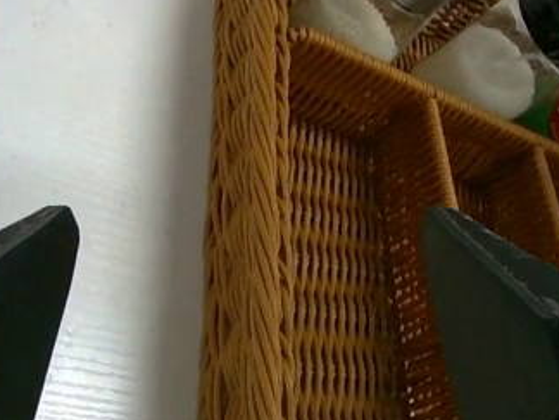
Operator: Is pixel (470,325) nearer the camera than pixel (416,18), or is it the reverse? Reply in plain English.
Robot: Pixel (470,325) is nearer the lens.
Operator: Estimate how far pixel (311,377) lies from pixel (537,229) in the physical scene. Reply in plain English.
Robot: Roughly 16.3 cm.
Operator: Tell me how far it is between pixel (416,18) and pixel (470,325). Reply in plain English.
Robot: The distance is about 24.3 cm.
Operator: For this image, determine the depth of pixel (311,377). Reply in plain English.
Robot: Around 29.5 cm.
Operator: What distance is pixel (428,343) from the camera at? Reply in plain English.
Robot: 30.8 cm from the camera.
